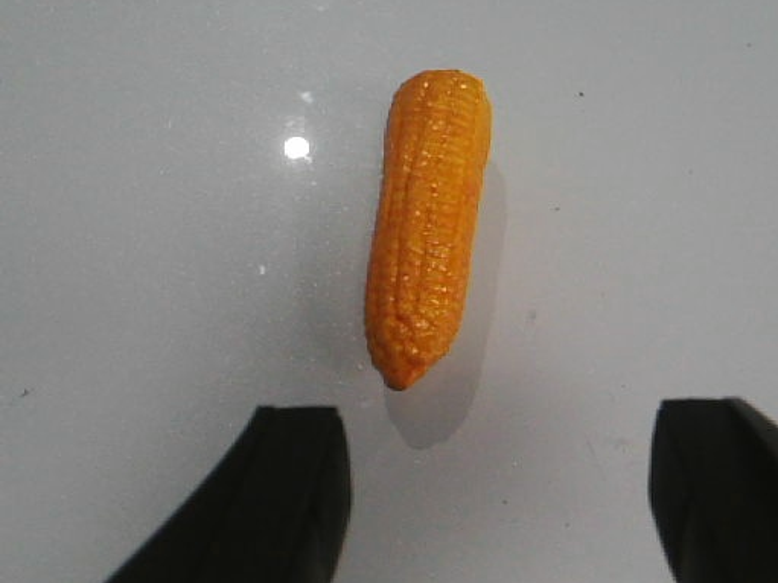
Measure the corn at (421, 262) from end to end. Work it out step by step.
Real span ~ 13.2 cm
Edges: (405, 390), (447, 70)
Apparent span = sqrt((447 - 405)**2 + (390 - 70)**2) = 323 px
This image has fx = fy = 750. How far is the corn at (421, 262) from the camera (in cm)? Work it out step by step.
Distance from the camera = focal length * real span / apparent span = 750 * 13.2 / 323 = 30.7 cm
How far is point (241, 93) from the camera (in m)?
0.35
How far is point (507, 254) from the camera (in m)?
0.33
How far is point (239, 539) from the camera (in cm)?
8.2
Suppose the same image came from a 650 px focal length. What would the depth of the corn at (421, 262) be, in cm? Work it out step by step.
Distance from the camera = focal length * real span / apparent span = 650 * 13.2 / 323 = 26.6 cm
